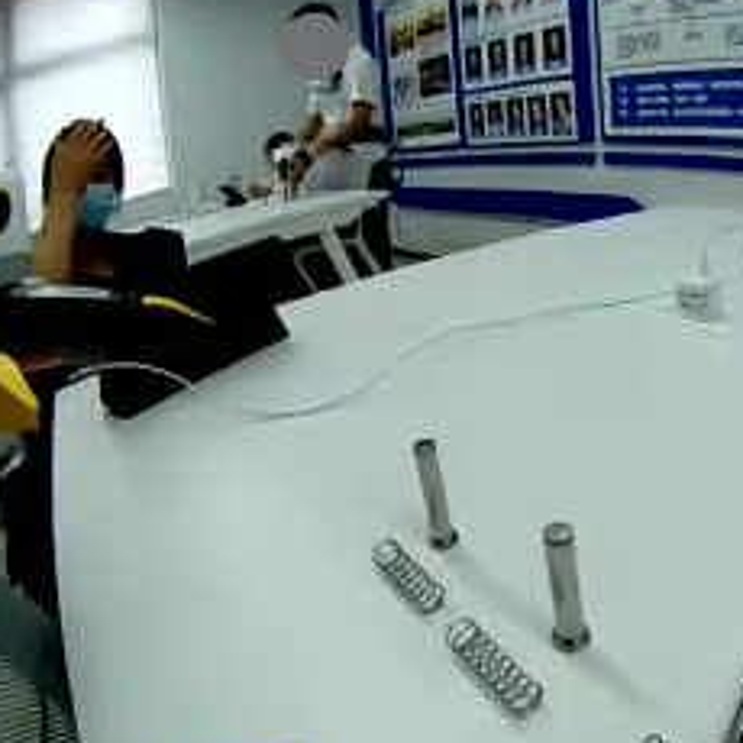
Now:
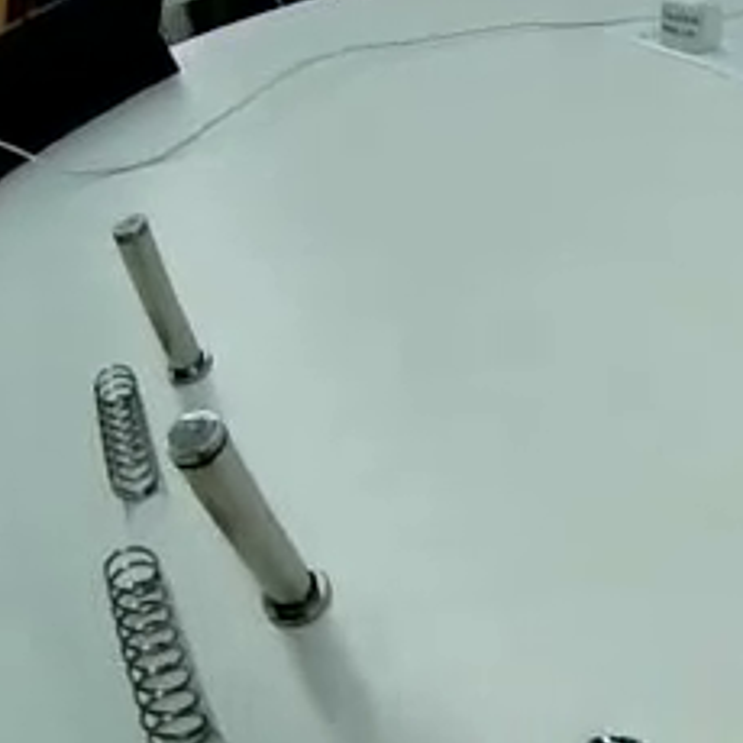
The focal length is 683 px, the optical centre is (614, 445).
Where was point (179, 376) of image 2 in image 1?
[437, 544]
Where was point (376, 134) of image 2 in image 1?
[504, 397]
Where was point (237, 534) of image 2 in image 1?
[566, 588]
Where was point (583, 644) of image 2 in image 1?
[734, 639]
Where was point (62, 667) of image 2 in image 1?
[411, 697]
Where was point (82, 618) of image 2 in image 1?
[419, 671]
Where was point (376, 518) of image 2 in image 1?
[606, 602]
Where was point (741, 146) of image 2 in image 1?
out of view
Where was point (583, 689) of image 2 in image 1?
[739, 657]
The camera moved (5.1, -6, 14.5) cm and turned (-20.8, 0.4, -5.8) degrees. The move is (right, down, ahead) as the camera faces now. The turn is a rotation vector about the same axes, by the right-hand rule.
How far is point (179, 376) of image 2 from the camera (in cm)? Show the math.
Same point in image 1: (437, 544)
Lens distortion: too large to triangulate
Depth ~ 19.0 cm
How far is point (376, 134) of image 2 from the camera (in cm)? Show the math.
Same point in image 1: (504, 397)
Lens distortion: too large to triangulate
Depth ~ 31.4 cm
